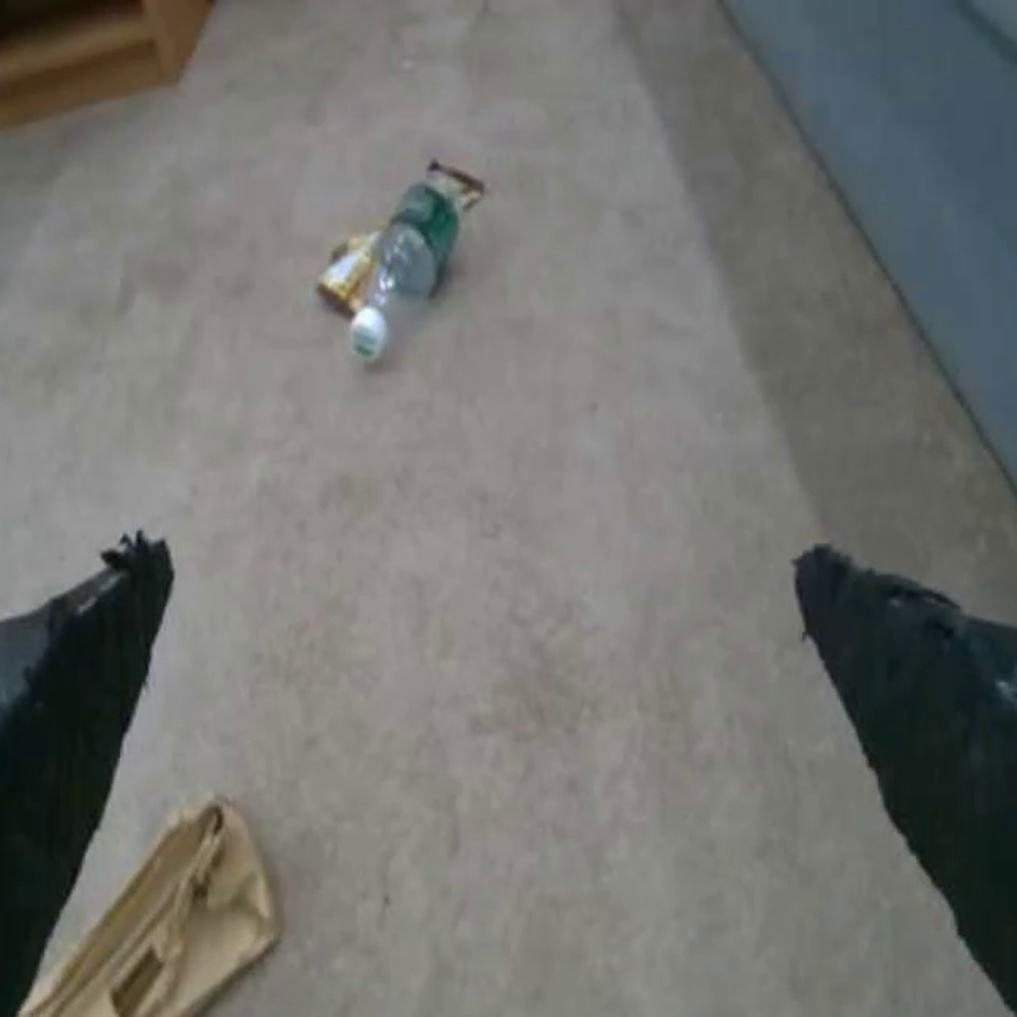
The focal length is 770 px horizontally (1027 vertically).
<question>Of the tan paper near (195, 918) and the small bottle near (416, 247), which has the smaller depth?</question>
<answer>the tan paper</answer>
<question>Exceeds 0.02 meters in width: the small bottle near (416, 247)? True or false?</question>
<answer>true</answer>
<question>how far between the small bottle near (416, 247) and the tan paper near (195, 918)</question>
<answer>around 47.3 centimeters</answer>
